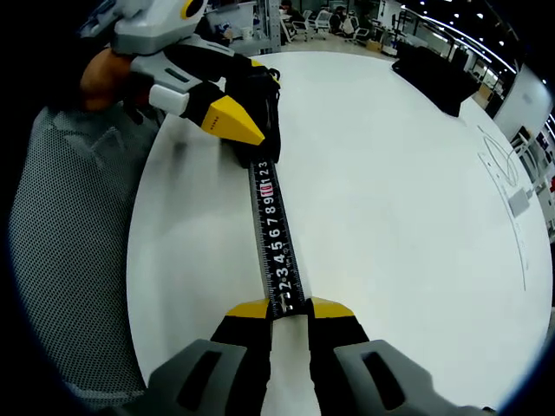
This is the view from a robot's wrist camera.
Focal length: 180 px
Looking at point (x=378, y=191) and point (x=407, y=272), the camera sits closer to point (x=407, y=272).
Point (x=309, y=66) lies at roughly 12.1 inches from the camera.
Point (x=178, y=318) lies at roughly 4.6 inches from the camera.
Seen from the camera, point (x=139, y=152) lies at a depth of 8.0 inches.
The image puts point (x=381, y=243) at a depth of 5.5 inches.
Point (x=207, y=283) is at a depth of 5.2 inches.
